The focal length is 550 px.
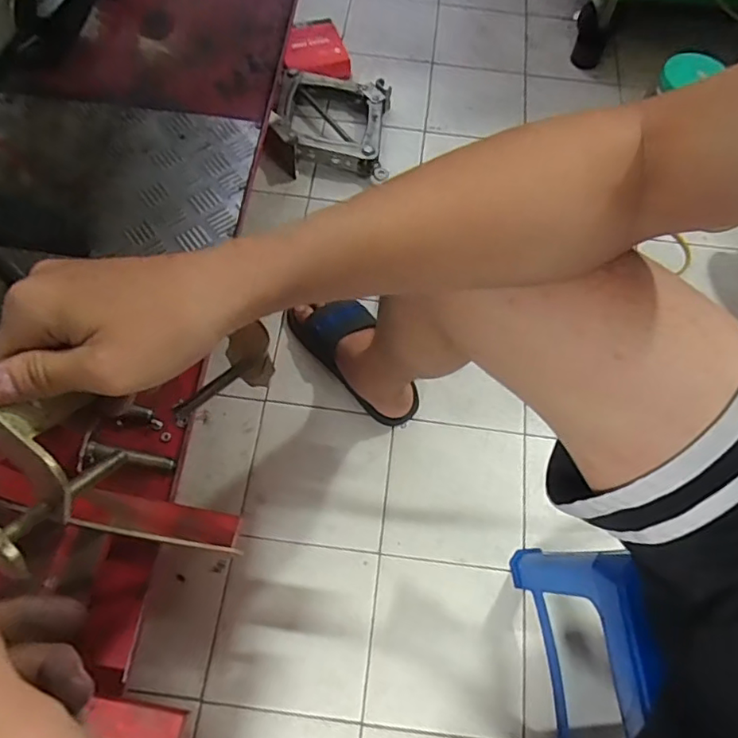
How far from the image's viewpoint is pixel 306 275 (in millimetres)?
257

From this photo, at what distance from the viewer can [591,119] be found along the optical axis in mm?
291

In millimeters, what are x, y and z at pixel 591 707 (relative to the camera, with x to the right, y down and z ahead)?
(273, 416, 673)

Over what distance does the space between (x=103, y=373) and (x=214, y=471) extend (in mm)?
591

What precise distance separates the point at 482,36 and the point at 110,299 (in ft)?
3.958

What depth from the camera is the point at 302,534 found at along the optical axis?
2.493 ft

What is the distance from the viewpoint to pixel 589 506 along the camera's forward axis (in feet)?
1.471

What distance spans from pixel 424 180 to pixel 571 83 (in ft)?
3.524

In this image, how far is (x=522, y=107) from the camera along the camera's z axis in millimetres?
1117

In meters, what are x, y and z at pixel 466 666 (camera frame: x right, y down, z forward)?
(0.125, 0.383, 0.706)

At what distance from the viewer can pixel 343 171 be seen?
39.49 inches

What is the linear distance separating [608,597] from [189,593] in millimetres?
508

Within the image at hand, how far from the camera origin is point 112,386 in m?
0.226

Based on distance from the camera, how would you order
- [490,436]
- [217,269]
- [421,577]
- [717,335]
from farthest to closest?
[490,436] > [421,577] > [717,335] > [217,269]

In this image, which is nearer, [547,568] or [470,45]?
[547,568]

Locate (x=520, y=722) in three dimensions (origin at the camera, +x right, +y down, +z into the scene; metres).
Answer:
(0.187, 0.437, 0.677)

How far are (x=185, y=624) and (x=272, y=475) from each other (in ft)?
0.712

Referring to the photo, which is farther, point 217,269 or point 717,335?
point 717,335

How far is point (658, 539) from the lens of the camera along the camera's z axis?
1.374 feet

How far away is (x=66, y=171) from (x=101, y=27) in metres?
0.280

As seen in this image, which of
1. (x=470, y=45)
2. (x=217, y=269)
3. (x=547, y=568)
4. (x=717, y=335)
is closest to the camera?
(x=217, y=269)

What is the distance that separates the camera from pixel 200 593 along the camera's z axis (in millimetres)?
719

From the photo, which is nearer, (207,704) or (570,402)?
(570,402)
